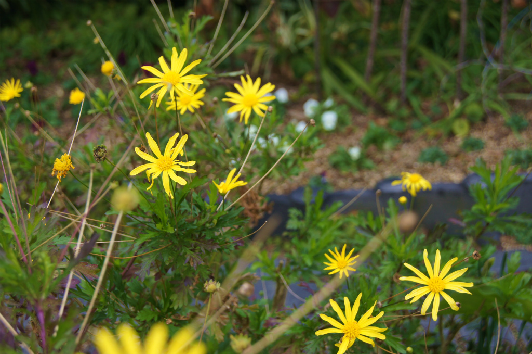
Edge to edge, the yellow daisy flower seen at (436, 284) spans 5.7 cm.
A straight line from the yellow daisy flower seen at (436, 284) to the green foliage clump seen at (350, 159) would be 81.1 cm long.
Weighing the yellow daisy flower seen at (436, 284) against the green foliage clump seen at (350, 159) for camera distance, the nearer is the yellow daisy flower.
